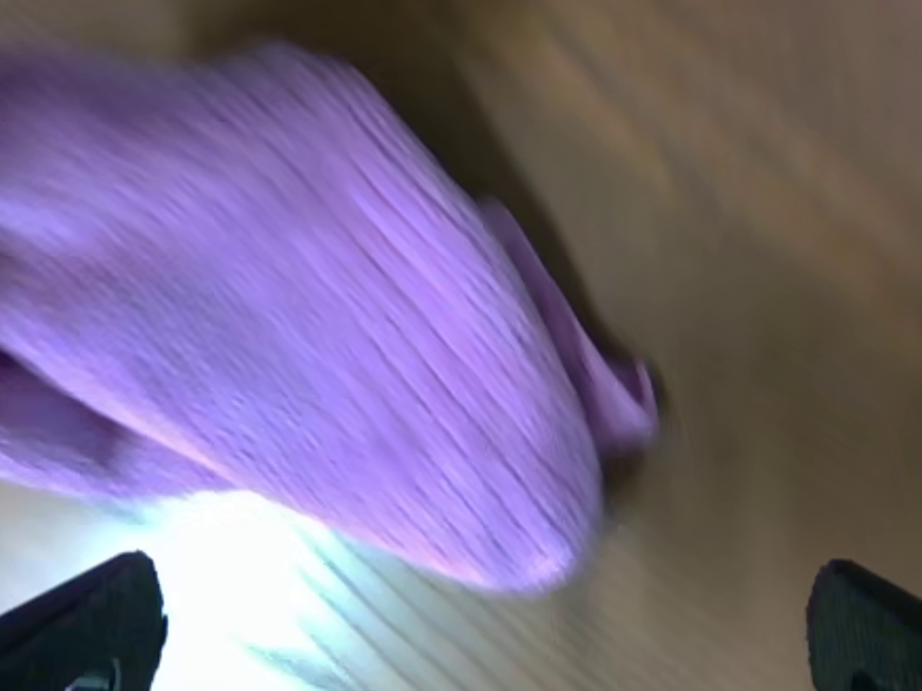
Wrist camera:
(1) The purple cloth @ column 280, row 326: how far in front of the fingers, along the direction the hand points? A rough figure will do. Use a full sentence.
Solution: The fingertips would come level with the purple cloth @ column 280, row 326 after a forward move of 0.10 meters.
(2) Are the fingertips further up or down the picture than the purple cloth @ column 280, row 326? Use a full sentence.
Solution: The fingertips are further down in the picture.
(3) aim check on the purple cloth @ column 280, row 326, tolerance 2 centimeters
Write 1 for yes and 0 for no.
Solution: 0
